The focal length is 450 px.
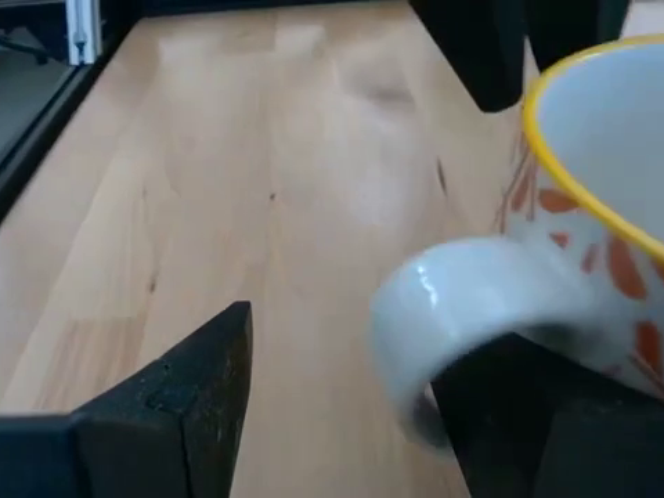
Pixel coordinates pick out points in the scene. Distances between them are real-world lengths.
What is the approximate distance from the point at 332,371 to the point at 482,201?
0.118 m

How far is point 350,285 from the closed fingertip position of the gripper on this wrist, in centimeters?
7.9

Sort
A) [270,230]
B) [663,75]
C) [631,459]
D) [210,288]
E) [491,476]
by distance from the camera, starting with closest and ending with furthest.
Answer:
[631,459], [491,476], [663,75], [210,288], [270,230]

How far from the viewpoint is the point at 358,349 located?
0.167 m

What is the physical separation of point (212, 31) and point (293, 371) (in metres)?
0.354

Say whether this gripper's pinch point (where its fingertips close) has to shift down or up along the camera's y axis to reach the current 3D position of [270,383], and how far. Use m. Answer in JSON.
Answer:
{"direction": "down", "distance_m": 0.029}

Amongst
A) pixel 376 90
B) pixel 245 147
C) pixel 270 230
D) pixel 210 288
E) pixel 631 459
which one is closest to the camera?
pixel 631 459

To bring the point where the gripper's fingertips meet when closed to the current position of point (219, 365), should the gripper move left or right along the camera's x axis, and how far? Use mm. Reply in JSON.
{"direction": "left", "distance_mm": 19}

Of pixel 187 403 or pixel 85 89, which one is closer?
pixel 187 403

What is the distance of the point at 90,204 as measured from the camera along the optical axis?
229mm

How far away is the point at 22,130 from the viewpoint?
0.914ft

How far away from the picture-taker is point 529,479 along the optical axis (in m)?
0.069

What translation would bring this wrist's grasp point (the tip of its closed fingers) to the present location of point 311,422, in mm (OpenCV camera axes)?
(-8, 38, 37)

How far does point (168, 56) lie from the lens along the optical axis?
0.364 metres

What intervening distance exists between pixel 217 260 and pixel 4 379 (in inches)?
3.64

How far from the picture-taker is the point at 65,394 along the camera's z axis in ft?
0.499

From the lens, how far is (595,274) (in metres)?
0.067

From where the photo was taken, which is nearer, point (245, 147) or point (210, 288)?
point (210, 288)

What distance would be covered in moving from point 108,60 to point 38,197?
191 millimetres

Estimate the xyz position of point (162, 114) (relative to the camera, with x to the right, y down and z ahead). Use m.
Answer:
(-0.115, -0.091, 0.296)

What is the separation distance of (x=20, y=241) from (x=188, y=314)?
10.5cm

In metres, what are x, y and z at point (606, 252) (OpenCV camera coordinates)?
(0.037, 0.000, 0.064)

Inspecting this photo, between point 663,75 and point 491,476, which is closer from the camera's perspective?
point 491,476

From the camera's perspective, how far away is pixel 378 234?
210 mm

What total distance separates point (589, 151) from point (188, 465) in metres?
0.100

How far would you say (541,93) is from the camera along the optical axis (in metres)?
0.086

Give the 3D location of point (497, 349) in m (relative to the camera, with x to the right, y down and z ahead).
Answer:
(0.028, 0.017, 0.080)
